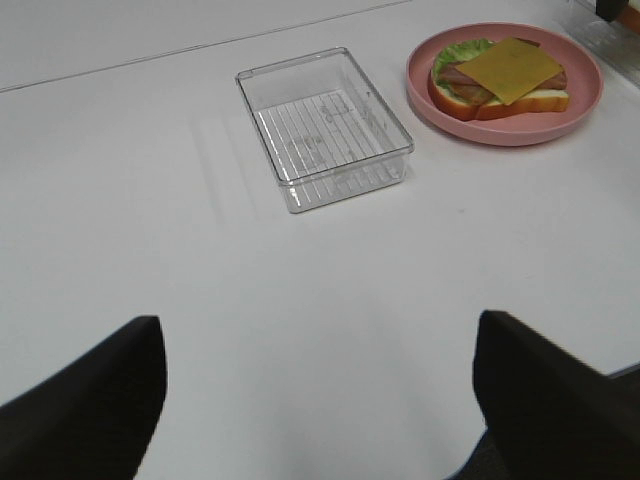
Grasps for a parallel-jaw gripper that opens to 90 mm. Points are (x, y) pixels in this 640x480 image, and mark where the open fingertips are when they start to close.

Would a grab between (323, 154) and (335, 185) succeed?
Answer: No

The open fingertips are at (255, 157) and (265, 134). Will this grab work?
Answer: No

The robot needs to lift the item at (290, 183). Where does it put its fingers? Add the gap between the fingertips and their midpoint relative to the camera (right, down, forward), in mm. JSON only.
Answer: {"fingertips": [[356, 125], [400, 117]], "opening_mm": 49, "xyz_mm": [64, -104, 528]}

